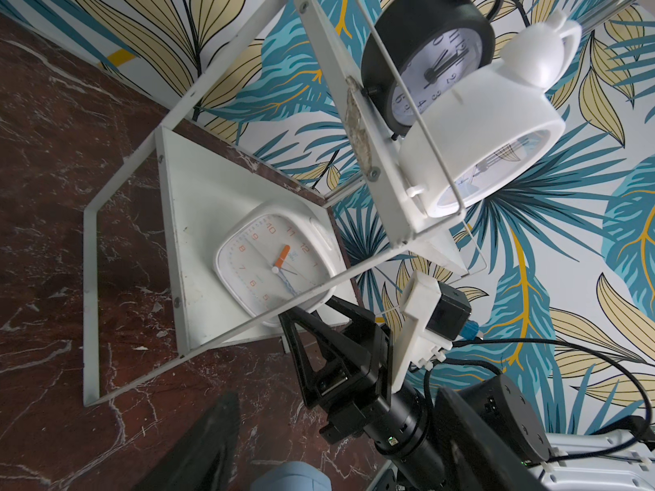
<question>What is the distance between the camera and the point at column 254, row 367, in centimetres? Leave out the unit.</question>
<answer>43.6</answer>
<question>Quick one: the point at column 244, row 202 or the point at column 572, row 26, which is farther out from the camera?</question>
<answer>point at column 244, row 202</answer>
<question>does the point at column 62, row 333 sit closer to the lens than the point at column 45, row 446 does</question>
<answer>No.</answer>
<question>distance from camera to the point at column 154, row 363, in centimetres? Leave out the unit.</question>
<answer>32.7</answer>
